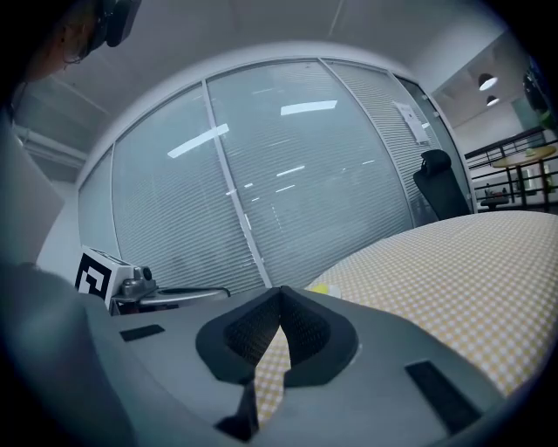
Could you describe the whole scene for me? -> A fisheye view looks past a dark gripper toward a table covered with a yellow-and-white checkered cloth. Behind it is a large glass partition with blinds, reflecting ceiling lights, and a black chair stands near it. On the right, the room opens to an area with a round-topped table and hanging lamps, while a black-and-white square marker sits on the left.
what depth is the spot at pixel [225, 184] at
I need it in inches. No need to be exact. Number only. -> 27
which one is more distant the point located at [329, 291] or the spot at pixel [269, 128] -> spot at pixel [269, 128]
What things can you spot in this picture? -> Gripper jaws, checkered tablecloth, glass partition with blinds, black chair, black-and-white marker, hanging lamps
